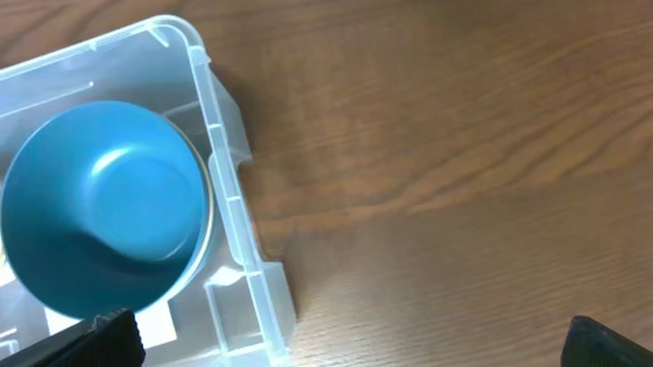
Of the surface at (461, 175) and the surface at (220, 133), the one with the larger depth is the surface at (461, 175).
The depth at the surface at (367, 340) is 40.2 cm.
Along the camera's viewing axis, the surface at (584, 298) is 37.9 cm out.
From the viewpoint of this photo, the surface at (251, 156) is 43.2 cm away.
A straight line from the surface at (220, 133) to the surface at (461, 175) would be 22.2 cm long.
Along the camera's viewing axis, the surface at (435, 126) is 41.0 cm out.
Relative to the camera, the surface at (243, 287) sits at a depth of 41.5 cm.
